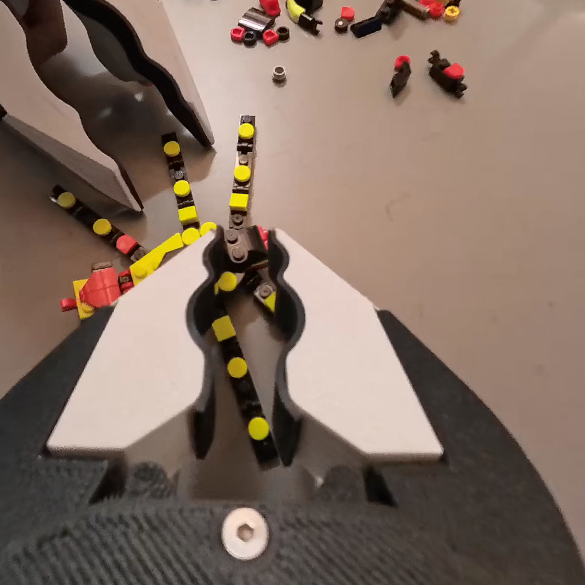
Taking depth into account, what's the distance between the spot at pixel (412, 252) and the spot at pixel (388, 292) in millimetres? Number only.
Answer:
24
Taking depth into account, what's the distance between the spot at pixel (315, 395) and the spot at pixel (1, 247) in millimetres? Number only.
Answer:
179
Taking depth into account, what's the distance between the spot at pixel (54, 360) and the spot at pixel (165, 364) in millimetres? Number only.
Answer:
23
Which is further off, the spot at pixel (388, 292) or the spot at pixel (315, 395)?
Answer:
spot at pixel (388, 292)
which of the spot at pixel (54, 360) and the spot at pixel (412, 252) does the camera see from farther away
Answer:
spot at pixel (412, 252)
Need the farther of the spot at pixel (572, 471) and the spot at pixel (165, 364) from the camera.
Answer:
spot at pixel (572, 471)
What's the depth to the spot at pixel (1, 247) in millimetres? Number only.
Answer:
170
